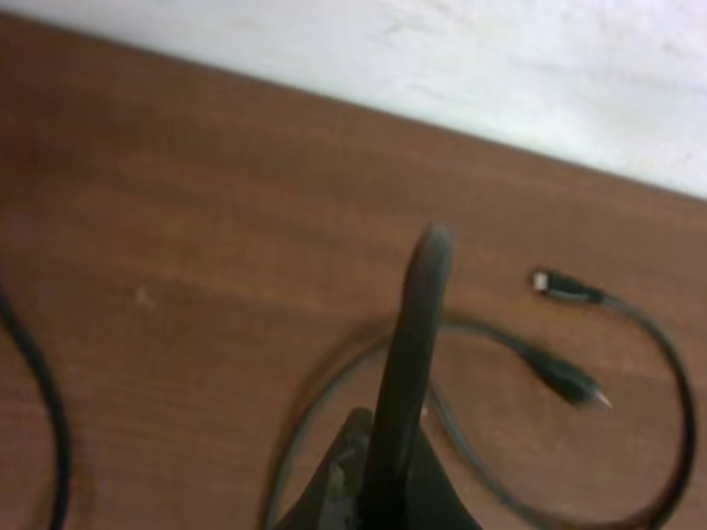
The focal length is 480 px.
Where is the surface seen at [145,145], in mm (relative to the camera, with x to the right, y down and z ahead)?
(-128, -74, 306)

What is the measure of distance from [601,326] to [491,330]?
3.16 inches

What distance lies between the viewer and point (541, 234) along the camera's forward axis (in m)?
0.325

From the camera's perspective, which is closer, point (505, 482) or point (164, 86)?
point (505, 482)

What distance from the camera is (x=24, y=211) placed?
282 mm

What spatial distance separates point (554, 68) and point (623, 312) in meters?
0.168

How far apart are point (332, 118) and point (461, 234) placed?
0.393ft

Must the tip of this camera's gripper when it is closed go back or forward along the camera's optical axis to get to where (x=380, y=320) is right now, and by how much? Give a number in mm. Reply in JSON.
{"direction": "forward", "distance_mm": 194}

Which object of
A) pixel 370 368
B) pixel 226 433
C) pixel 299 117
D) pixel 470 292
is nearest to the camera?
pixel 226 433

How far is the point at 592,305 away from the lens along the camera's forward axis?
312 mm

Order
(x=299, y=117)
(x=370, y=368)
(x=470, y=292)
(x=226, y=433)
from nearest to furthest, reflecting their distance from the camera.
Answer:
(x=226, y=433)
(x=370, y=368)
(x=470, y=292)
(x=299, y=117)

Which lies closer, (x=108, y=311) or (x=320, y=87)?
(x=108, y=311)

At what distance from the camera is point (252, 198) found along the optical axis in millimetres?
304

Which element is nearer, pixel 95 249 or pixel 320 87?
pixel 95 249

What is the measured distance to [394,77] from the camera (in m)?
0.307

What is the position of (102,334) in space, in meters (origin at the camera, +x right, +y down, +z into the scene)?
(-0.133, 0.037, 0.265)

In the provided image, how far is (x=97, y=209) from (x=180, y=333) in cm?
8.9

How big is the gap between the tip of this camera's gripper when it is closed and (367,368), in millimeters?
184

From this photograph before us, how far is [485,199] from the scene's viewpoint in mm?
327

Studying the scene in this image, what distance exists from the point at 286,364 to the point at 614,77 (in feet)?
0.835

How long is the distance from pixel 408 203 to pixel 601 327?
154 mm

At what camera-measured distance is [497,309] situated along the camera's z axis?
0.301m

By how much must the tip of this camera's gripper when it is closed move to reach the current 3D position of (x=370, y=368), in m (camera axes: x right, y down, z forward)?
(0.003, 0.026, 0.183)

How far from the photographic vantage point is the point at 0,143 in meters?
0.294

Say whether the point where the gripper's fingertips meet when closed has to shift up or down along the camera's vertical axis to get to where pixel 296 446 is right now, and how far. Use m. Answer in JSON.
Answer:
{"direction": "down", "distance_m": 0.063}

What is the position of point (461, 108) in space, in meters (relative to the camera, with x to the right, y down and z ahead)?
(0.074, -0.107, 0.321)

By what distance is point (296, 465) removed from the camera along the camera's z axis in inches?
10.05
